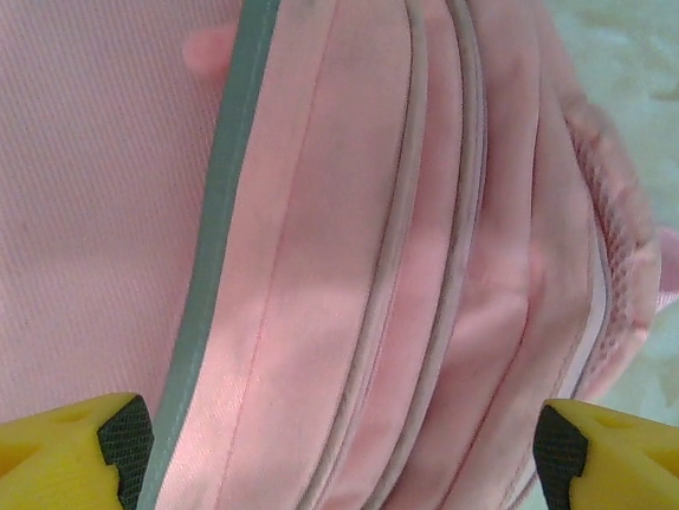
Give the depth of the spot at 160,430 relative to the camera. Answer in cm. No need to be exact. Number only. 13
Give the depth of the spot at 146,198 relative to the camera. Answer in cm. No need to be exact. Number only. 14
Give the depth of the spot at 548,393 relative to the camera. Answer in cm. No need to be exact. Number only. 15
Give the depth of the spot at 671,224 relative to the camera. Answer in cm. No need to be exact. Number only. 21
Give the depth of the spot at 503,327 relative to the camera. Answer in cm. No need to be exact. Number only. 16
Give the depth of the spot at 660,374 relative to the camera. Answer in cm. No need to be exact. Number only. 20
